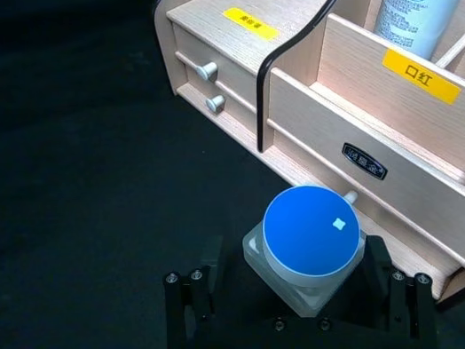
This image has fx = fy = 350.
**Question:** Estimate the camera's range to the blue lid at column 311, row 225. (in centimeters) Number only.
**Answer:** 19.3

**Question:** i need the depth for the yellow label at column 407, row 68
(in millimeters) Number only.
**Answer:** 216

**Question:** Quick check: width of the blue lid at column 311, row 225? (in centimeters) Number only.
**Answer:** 5.3

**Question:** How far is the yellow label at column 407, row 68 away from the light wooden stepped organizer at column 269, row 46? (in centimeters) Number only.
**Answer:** 9.5

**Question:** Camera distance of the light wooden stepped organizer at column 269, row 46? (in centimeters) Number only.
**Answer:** 24.9

